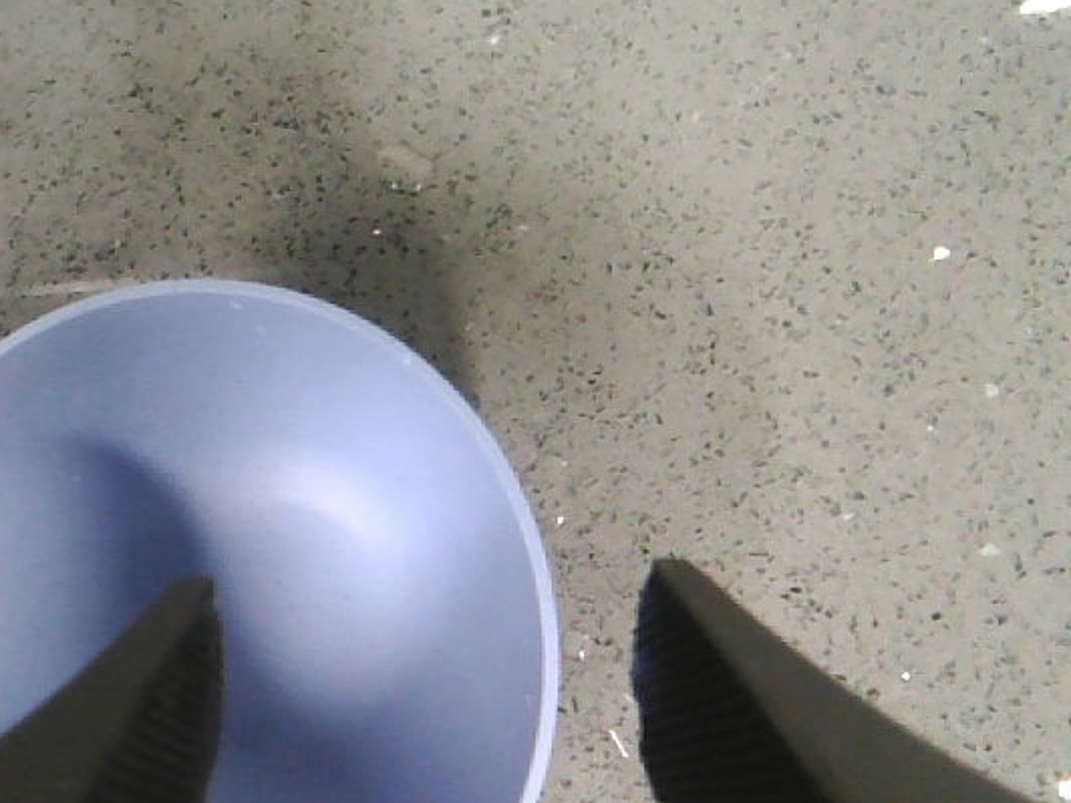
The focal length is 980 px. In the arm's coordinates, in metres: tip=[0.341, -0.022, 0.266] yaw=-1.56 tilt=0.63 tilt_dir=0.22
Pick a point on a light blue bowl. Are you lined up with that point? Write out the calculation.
Light blue bowl: at (236, 433)
Where the gripper would land, going straight down: (504, 636)
Gap right in the picture ≈ -0.070 m
Gap up in the picture ≈ 0.053 m
Picture right, in the arm's axes = (cos(yaw), sin(yaw)) = (cos(-1.56), sin(-1.56)) = (0.011, -1.000)
Picture up, in the arm's axes = (-sin(yaw), cos(yaw)) = (1.000, 0.011)
Move = gap right × picture right + gap up × picture up = -0.070 × (0.011, -1.000) + 0.053 × (1.000, 0.011) = (0.052, 0.071) m
New position = tip + move = (0.341, -0.022) + (0.052, 0.071) = (0.393, 0.049) m
Distance to move = √(0.052² + 0.071²) = 0.088 m
Lined up (within 0.02 m)? 0.088 ≥ 0.02, so no
